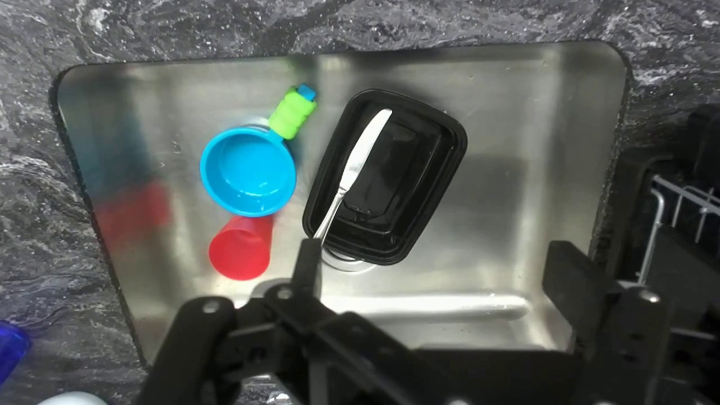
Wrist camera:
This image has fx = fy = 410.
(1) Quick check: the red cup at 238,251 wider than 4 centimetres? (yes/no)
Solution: Yes
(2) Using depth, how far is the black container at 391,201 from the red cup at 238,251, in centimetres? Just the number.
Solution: 21.4
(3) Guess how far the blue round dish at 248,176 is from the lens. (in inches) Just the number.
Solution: 21.6
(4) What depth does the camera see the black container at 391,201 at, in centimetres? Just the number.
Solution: 57.2
